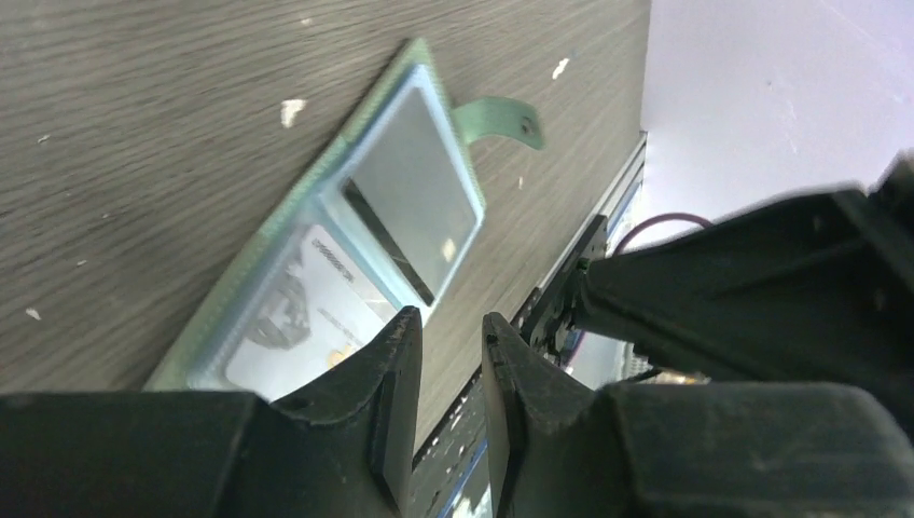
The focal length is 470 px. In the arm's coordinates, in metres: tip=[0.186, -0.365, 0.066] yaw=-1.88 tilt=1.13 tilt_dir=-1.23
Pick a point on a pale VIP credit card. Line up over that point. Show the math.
Pale VIP credit card: at (324, 312)
Where the gripper would land: (352, 294)
Offset right in the picture ≈ -0.014 m
Offset up in the picture ≈ -0.001 m
Picture right, in the arm's axes = (cos(yaw), sin(yaw)) = (cos(-1.88), sin(-1.88)) = (-0.304, -0.953)
Picture up, in the arm's axes = (-sin(yaw), cos(yaw)) = (0.953, -0.304)
Move = offset right × picture right + offset up × picture up = -0.014 × (-0.304, -0.953) + (-0.001) × (0.953, -0.304) = (0.003, 0.014) m
New position = tip + move = (0.186, -0.365) + (0.003, 0.014) = (0.189, -0.351) m
Length of the move = √(0.003² + 0.014²) = 0.014 m
Lined up before moving (within 0.02 m)? 0.014 < 0.02, so yes
